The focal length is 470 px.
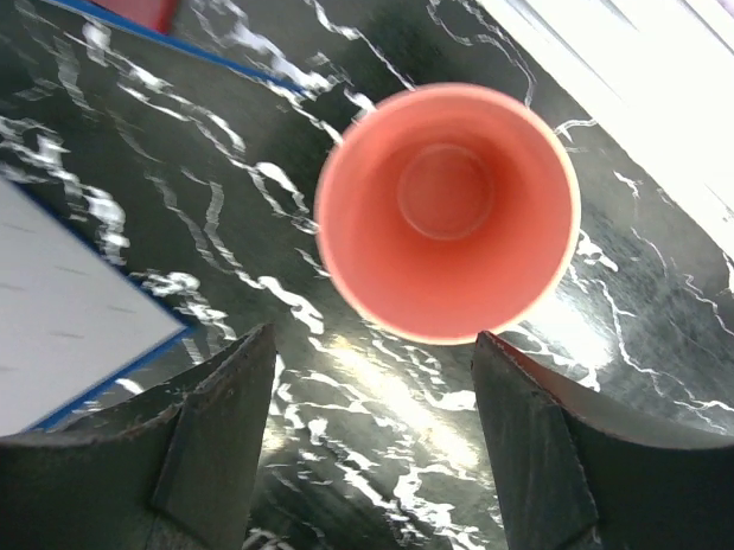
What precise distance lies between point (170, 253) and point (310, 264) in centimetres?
9.8

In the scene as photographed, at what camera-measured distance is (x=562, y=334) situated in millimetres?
286

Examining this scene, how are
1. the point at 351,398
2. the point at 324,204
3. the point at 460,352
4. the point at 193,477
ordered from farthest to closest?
1. the point at 351,398
2. the point at 460,352
3. the point at 324,204
4. the point at 193,477

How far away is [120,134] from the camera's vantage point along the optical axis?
0.992 feet

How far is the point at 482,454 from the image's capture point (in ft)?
1.038

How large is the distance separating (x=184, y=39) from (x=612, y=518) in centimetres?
31.5

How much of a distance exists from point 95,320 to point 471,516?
0.283 metres

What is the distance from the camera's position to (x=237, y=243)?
0.307m

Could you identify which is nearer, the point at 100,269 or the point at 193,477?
the point at 193,477

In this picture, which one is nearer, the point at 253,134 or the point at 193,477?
the point at 193,477

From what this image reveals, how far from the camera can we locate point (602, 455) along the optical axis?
2.49 inches

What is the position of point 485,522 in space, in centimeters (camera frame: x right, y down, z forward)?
(8.6, 17.9, 32.9)

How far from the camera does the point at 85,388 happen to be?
0.763ft

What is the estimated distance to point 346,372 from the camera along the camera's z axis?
31.7 centimetres

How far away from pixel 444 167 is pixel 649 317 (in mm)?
154

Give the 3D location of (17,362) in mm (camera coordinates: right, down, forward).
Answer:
(-164, 41, 218)

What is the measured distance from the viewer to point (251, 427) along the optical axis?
0.122 meters

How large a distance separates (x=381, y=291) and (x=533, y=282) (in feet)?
0.184

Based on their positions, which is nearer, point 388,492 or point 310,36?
point 310,36

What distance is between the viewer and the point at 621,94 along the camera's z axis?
24.9 centimetres

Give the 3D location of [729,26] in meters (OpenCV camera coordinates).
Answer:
(0.185, -0.127, 0.233)

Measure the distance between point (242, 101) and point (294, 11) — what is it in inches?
2.34

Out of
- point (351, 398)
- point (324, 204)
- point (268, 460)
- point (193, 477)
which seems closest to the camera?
point (193, 477)
